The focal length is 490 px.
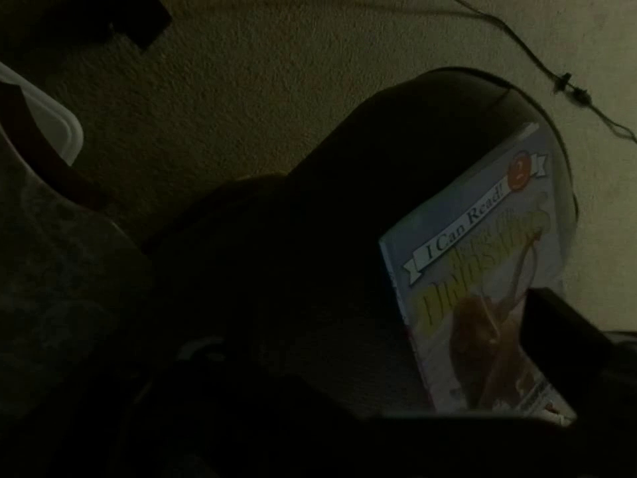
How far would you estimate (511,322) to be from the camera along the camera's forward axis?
352mm

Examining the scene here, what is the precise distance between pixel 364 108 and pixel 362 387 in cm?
22.7

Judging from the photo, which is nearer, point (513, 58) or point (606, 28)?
point (513, 58)

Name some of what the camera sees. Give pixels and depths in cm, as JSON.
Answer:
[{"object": "book", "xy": [484, 285], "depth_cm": 32.5}]

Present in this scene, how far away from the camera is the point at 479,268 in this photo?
0.318 meters

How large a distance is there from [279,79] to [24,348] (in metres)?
0.797

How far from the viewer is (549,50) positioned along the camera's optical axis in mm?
1439

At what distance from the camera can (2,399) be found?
12.26 inches

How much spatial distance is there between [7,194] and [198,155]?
65.1 cm

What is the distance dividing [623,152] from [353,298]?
1.832 m

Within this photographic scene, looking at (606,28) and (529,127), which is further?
(606,28)

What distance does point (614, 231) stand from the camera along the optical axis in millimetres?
1823

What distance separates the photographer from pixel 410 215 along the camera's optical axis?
0.901ft

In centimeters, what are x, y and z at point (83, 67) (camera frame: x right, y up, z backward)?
(-39.0, 28.5, -80.0)

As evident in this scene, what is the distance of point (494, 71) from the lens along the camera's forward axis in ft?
4.373

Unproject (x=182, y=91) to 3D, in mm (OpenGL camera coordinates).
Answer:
(-252, 273, -895)

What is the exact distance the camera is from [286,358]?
0.285 meters

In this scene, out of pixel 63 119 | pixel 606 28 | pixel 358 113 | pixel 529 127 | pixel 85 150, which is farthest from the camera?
pixel 606 28
